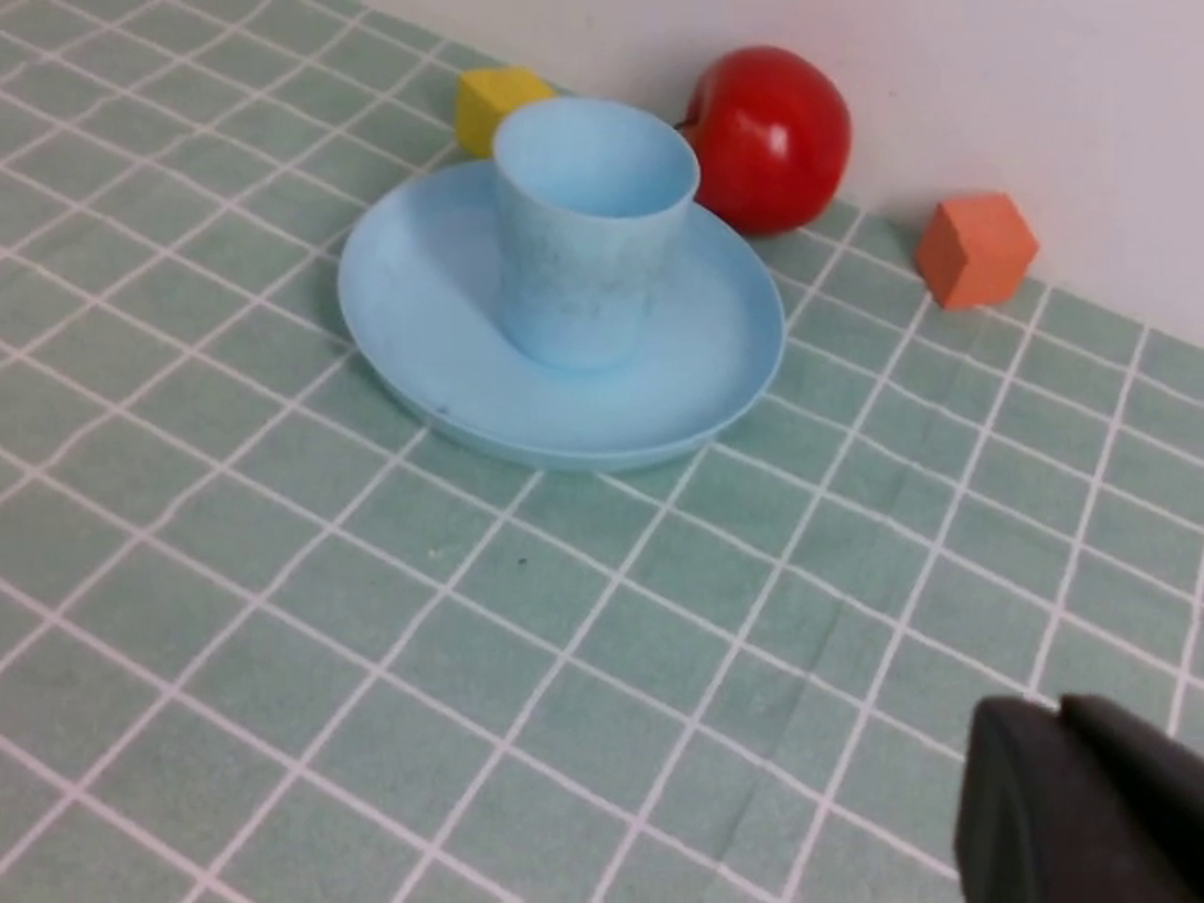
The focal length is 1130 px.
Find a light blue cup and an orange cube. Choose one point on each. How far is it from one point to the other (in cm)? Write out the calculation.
Light blue cup: at (587, 226), depth ≈ 40.4 cm
Orange cube: at (977, 247), depth ≈ 51.6 cm
Offset in the image plane ≈ 17.6 cm
Depth offset = 51.6 - 40.4 = 11.2 cm
Straight-line distance = √(offset in the image plane² + depth offset²) = √(17.6² + 11.2²) = 20.9 cm
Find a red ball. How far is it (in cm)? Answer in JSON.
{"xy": [770, 138], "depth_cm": 50.6}
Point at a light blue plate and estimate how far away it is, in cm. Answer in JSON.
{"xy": [424, 311], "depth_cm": 48.3}
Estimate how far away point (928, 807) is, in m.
0.365
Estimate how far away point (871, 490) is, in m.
0.453
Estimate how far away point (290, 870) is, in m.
0.323
